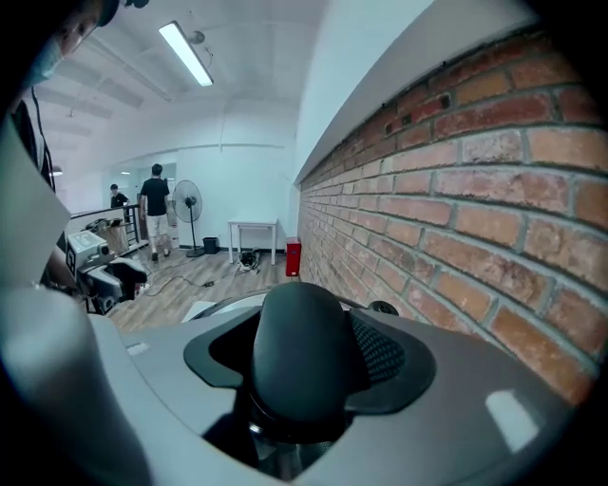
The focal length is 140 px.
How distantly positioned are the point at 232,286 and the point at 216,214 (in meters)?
1.595

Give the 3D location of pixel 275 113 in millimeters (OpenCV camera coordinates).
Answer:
(-582, -2428, 2165)

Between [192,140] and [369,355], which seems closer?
[369,355]

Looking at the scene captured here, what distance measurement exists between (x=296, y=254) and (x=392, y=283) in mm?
1756

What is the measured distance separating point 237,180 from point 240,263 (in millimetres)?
1545

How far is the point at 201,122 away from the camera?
199.2 centimetres

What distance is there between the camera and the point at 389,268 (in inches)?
13.65

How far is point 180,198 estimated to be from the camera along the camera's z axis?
2.253 meters

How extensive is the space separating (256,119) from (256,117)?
0.048 metres

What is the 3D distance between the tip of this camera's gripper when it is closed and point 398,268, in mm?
313

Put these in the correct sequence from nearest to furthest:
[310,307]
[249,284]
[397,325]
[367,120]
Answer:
[397,325], [310,307], [367,120], [249,284]

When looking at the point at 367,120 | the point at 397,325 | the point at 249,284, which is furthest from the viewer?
the point at 249,284

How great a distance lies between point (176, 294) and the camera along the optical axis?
4.427 feet

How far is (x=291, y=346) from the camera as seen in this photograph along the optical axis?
0.205ft

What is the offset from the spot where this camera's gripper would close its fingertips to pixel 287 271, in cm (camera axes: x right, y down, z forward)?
(-27.0, 42.7, 203.0)

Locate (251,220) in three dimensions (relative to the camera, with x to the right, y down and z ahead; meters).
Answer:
(-0.940, -0.344, 2.374)

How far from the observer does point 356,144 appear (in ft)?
1.712

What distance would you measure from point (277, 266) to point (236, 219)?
1.100 m

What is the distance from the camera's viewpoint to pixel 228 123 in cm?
210.0

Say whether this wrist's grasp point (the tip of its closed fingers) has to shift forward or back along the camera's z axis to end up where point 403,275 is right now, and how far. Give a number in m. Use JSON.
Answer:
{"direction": "forward", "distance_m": 0.188}

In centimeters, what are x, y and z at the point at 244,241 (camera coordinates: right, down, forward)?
(-123.3, 2.1, 276.3)

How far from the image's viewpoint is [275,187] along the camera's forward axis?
2564 millimetres

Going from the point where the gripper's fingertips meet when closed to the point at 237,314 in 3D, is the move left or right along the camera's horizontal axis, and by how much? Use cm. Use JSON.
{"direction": "left", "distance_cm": 3.3}

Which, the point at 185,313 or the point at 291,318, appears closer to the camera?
the point at 291,318

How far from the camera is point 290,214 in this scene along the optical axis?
2669 millimetres

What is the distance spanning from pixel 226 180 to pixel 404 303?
3.041 meters

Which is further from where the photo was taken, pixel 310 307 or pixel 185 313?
pixel 185 313
